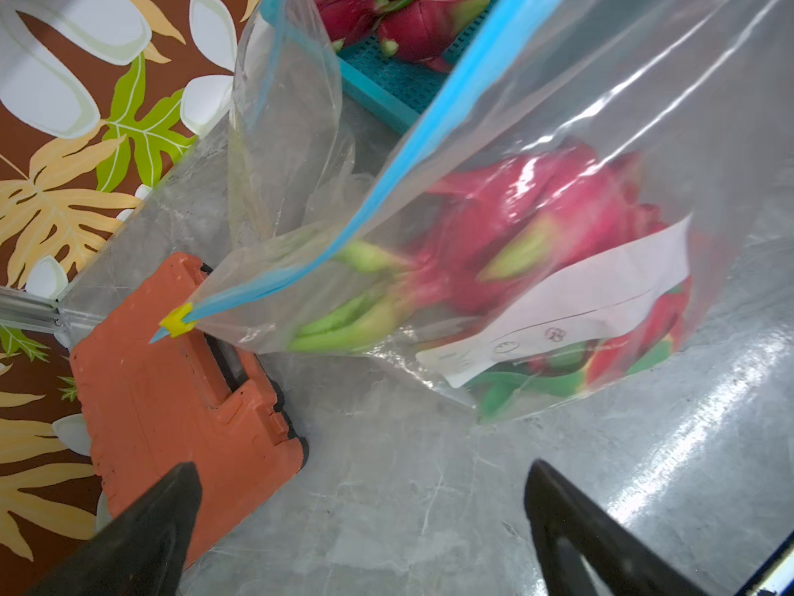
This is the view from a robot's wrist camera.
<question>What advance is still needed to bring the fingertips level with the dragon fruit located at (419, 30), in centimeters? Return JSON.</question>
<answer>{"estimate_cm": 36.4}</answer>
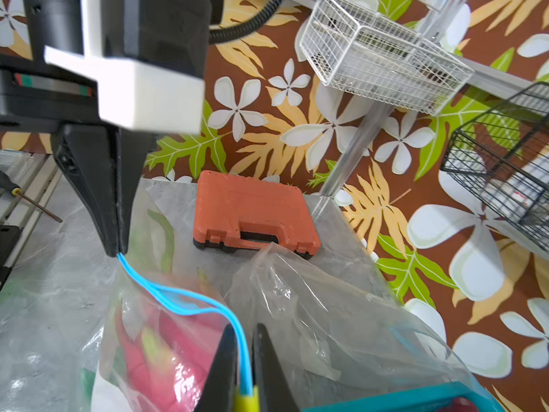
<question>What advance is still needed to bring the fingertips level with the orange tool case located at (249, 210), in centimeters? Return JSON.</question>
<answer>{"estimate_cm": 37.6}</answer>
